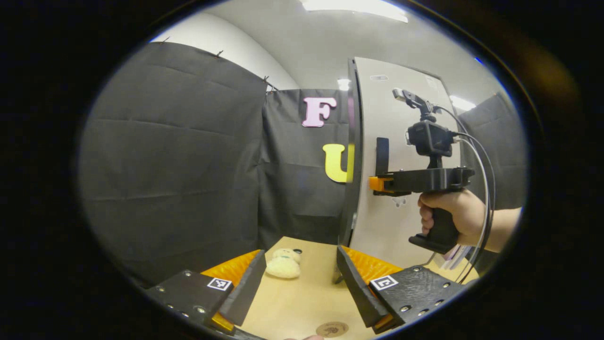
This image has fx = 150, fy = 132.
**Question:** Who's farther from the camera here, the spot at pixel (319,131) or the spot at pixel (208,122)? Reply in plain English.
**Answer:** It would be the spot at pixel (319,131).

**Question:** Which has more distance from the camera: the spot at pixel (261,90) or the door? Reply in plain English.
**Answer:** It would be the spot at pixel (261,90).

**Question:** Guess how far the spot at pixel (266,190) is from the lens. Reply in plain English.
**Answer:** Around 1286 mm.

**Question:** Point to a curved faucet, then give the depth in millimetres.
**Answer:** I can't tell, because I don't see any curved faucet.

